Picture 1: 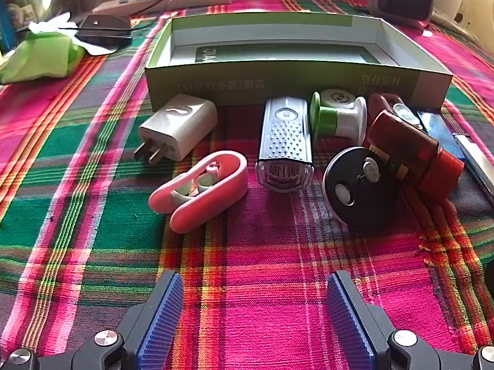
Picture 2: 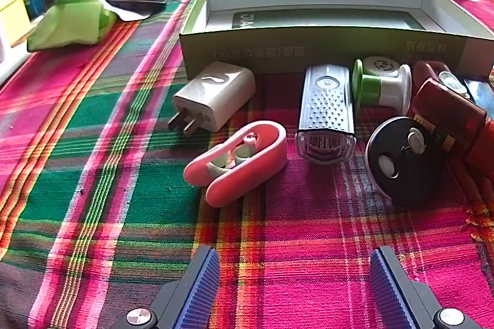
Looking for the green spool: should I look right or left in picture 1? Right
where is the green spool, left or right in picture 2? Right
